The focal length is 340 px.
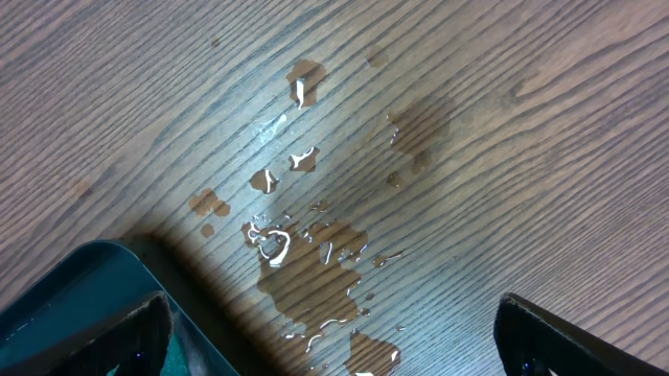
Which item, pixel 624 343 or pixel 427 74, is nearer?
pixel 427 74

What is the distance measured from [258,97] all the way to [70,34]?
12.6 centimetres

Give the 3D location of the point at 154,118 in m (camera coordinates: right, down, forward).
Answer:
(-0.116, -0.045, 0.221)

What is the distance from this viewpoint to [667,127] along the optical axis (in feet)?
0.738

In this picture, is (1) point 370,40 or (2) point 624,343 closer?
(1) point 370,40

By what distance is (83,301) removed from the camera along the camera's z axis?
0.759 ft

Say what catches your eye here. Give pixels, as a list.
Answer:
- water puddle (314, 265)

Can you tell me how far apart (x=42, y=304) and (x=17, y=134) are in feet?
0.377

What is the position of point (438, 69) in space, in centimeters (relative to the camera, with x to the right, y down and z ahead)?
(6.9, -7.6, 21.9)

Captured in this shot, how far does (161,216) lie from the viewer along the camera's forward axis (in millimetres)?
229

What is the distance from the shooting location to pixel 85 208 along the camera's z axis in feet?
0.747

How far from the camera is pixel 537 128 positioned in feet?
0.736

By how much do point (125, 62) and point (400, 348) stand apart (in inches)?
10.58

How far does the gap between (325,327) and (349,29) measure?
20.2cm

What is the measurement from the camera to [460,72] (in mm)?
220

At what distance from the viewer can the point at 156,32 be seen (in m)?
0.216

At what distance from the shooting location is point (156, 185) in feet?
0.742

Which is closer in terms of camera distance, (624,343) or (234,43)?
(234,43)
